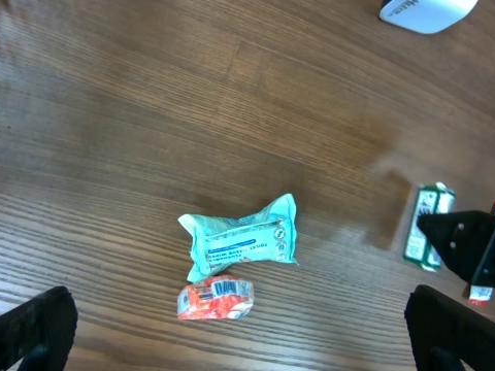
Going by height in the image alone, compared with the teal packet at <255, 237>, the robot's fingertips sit lower.
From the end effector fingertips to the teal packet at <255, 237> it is 9.5 inches.
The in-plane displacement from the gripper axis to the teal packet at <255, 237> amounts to 0.5 inches to the right and 4.8 inches down.
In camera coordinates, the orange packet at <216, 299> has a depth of 12.9 inches.
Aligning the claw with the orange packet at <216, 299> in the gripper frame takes 1.1 inches to the left and 6.8 inches down.
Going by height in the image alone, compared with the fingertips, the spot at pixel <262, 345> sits lower.
